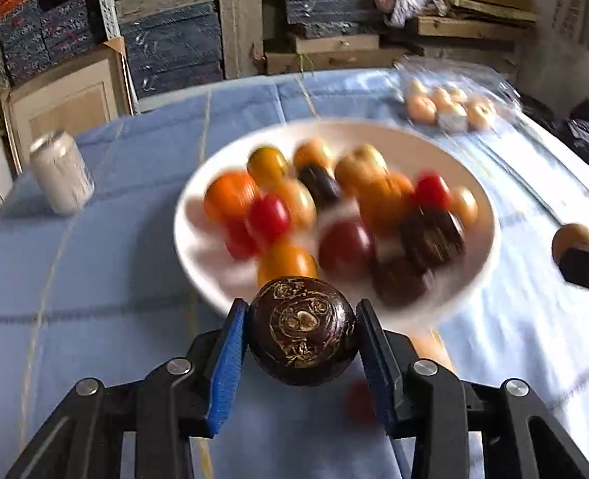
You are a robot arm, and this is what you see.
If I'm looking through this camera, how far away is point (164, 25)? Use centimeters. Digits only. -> 94.5
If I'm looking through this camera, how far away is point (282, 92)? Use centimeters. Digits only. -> 47.4
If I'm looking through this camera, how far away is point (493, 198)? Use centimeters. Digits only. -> 27.9
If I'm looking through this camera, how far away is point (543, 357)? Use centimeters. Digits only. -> 16.2
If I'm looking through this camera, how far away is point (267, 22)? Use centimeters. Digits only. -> 110.9
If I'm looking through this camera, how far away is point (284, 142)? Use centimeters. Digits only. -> 32.2
